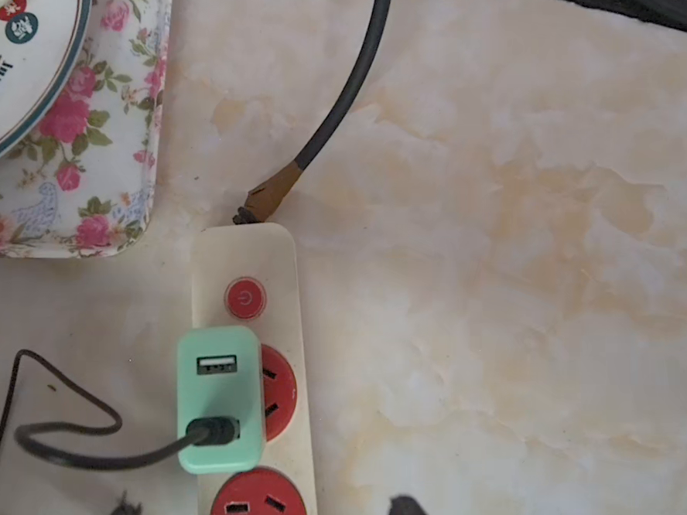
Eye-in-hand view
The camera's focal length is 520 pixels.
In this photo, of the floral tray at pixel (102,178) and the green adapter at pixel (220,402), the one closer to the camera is the green adapter.
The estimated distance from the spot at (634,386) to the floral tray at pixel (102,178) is 26.9 centimeters.
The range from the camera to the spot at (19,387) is 22.4 centimeters.
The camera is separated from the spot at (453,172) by 27.8 centimeters.
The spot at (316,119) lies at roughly 27.5 centimeters from the camera.
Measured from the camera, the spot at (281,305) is 22.0 centimeters away.
